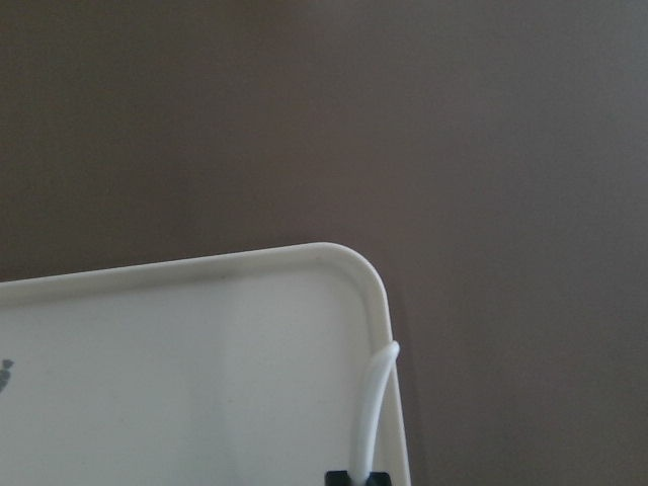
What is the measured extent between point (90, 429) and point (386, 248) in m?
0.177

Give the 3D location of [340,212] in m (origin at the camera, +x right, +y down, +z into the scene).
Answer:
(0.009, -0.019, 0.264)

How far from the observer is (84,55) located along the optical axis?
10.41 inches

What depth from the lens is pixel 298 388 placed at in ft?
0.798

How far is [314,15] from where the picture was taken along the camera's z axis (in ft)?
0.924

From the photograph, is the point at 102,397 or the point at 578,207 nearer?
the point at 102,397

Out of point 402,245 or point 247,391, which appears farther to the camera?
point 402,245

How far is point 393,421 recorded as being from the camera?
238mm

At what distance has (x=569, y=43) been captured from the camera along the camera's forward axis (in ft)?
0.968

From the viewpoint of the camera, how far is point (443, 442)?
0.248m

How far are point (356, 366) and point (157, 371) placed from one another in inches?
4.02

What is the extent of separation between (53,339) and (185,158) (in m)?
0.115

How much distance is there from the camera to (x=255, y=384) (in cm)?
24.2

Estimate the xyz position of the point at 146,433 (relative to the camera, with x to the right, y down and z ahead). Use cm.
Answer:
(-8.8, 9.3, 23.3)

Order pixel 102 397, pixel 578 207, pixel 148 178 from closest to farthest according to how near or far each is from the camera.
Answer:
pixel 102 397 → pixel 148 178 → pixel 578 207

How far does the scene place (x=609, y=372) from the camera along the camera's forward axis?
26.3 cm

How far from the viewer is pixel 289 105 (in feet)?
0.889

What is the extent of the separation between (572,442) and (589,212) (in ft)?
0.430

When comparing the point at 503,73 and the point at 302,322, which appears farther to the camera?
the point at 503,73

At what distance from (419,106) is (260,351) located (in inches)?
6.58

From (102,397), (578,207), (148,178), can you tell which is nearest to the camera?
(102,397)

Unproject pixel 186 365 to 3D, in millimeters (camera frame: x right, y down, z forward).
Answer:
(-70, 61, 240)

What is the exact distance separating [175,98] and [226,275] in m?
0.105
